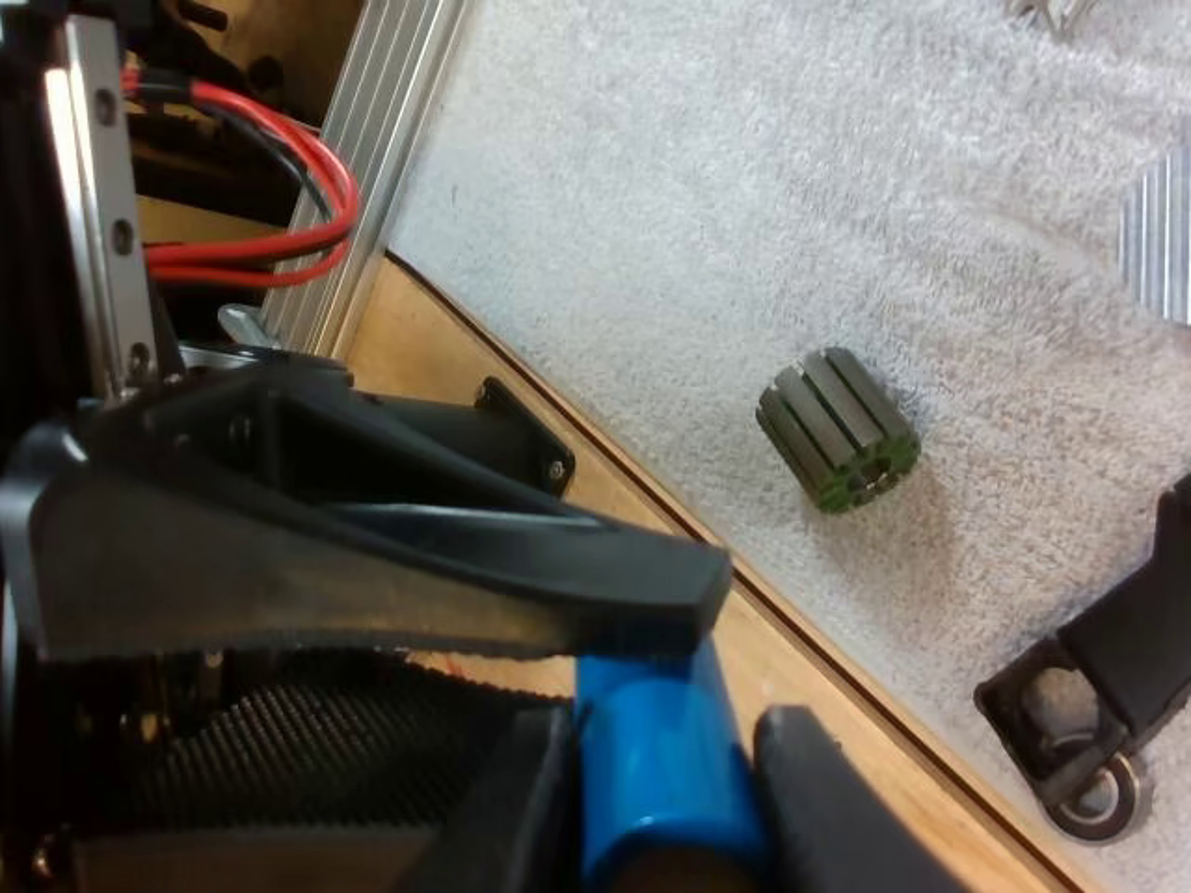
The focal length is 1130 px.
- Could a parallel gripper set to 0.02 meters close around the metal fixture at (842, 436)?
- no
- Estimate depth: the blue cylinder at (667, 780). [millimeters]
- About 101 millimeters.
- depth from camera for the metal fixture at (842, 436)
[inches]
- The depth is 14.2 inches.
